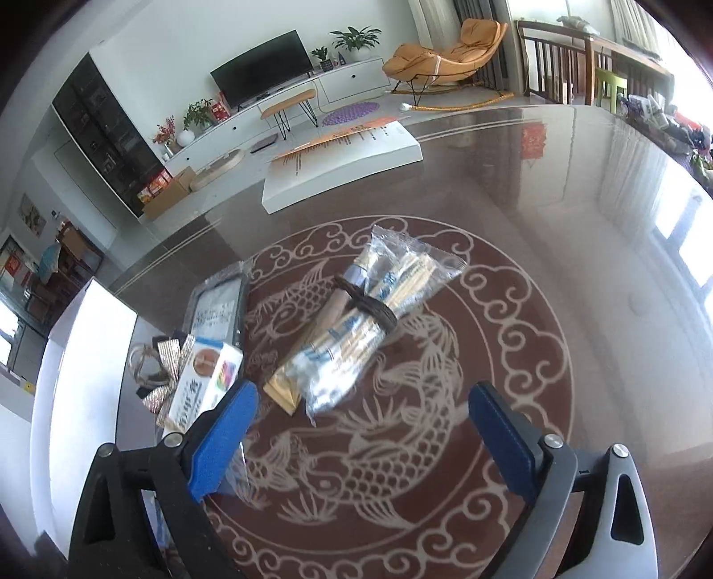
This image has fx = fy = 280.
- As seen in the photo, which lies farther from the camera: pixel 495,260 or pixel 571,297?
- Pixel 495,260
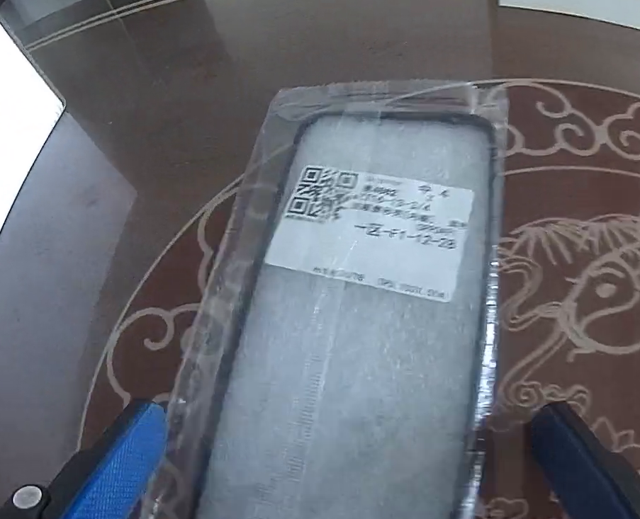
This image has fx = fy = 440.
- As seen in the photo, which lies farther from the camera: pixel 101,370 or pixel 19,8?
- Pixel 19,8
